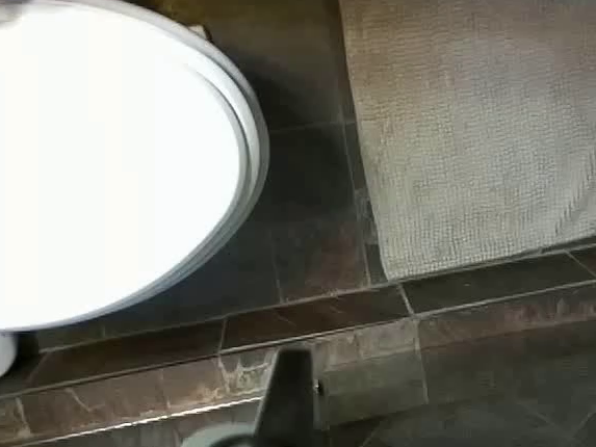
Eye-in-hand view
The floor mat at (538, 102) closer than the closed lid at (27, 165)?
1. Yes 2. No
2
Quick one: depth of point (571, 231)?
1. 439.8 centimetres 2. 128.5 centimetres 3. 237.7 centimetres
2
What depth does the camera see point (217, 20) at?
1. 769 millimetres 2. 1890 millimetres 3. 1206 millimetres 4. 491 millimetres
3
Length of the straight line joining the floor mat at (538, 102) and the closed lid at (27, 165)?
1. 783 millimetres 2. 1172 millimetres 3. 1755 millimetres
1
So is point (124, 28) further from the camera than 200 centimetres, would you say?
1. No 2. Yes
1
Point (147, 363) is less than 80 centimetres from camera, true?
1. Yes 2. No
2
